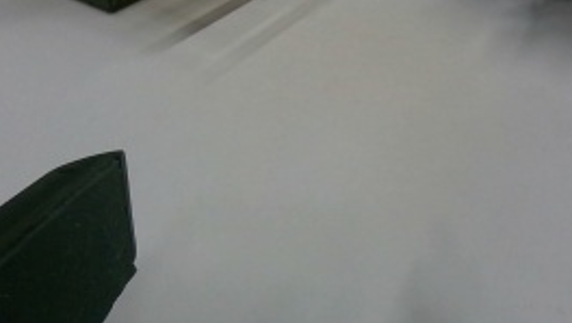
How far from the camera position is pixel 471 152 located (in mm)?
227

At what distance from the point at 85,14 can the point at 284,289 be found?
0.722 feet

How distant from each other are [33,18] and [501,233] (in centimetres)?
27.9

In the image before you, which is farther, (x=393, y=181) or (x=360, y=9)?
(x=360, y=9)

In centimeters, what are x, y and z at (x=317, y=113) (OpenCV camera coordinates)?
(1.6, -2.4, 24.0)

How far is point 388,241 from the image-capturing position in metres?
0.185

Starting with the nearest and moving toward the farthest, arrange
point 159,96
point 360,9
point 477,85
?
point 159,96, point 477,85, point 360,9

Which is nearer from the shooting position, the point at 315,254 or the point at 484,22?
the point at 315,254

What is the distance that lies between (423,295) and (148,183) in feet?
0.386

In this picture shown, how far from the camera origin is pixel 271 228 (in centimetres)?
18.6

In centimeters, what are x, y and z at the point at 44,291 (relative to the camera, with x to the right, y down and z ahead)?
(-3.2, 1.8, 6.6)

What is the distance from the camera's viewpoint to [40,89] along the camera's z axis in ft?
0.778

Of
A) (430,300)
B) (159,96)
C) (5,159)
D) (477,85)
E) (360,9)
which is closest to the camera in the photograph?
(430,300)

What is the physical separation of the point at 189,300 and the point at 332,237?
0.058 meters

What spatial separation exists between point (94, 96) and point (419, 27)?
0.210 meters

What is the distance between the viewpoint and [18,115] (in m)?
0.222

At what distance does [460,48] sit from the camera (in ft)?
0.981

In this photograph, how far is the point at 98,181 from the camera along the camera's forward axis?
0.256 feet

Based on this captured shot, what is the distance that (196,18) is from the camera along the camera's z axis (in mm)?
300

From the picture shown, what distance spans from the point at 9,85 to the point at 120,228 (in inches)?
7.59

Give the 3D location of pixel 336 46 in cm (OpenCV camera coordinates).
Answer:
(3.2, -7.1, 28.8)

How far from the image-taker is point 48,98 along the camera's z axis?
232 millimetres
